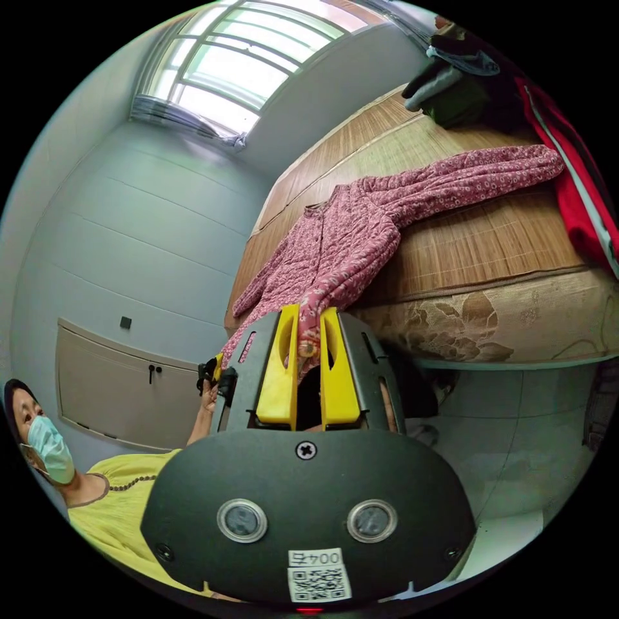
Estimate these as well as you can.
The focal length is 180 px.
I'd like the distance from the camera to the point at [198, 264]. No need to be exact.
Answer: About 167 centimeters
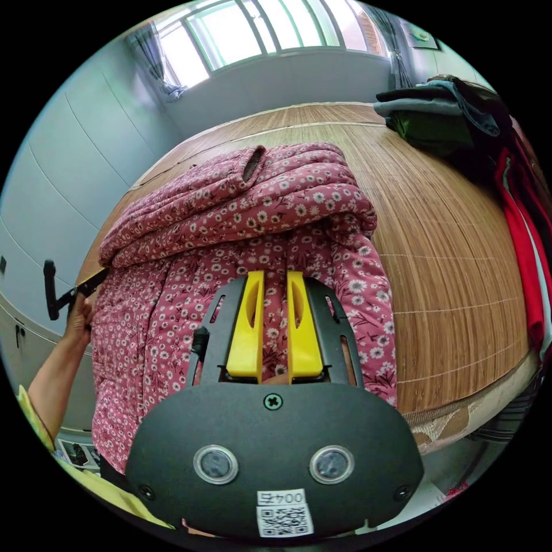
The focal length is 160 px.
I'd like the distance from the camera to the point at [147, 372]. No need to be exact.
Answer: About 14 centimeters
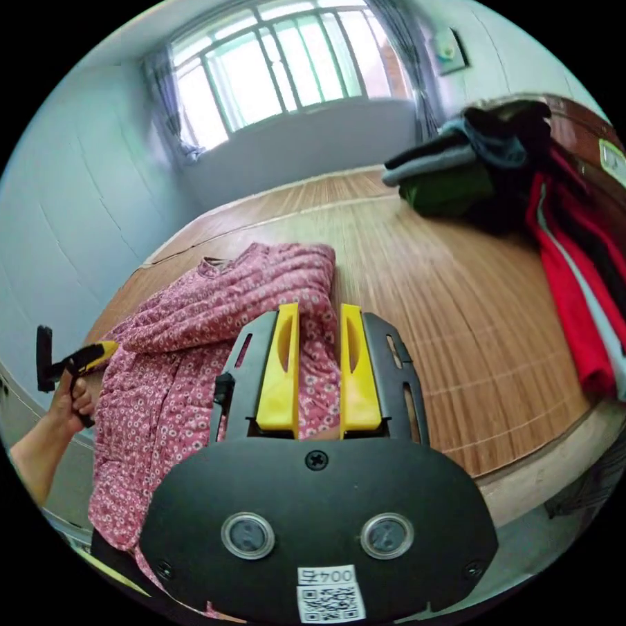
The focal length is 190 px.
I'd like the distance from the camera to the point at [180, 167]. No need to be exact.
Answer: About 165 centimeters
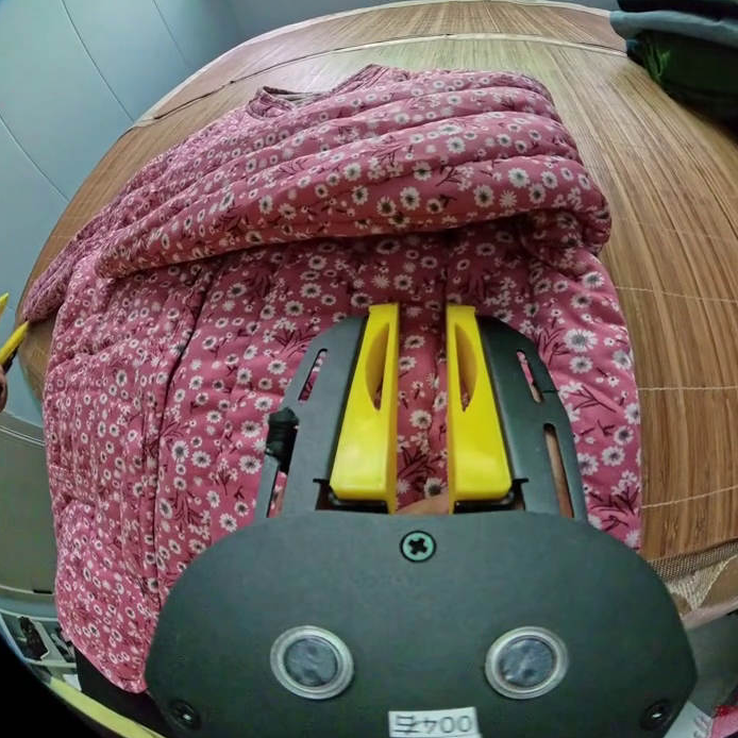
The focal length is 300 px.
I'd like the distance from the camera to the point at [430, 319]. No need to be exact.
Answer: About 16 centimeters
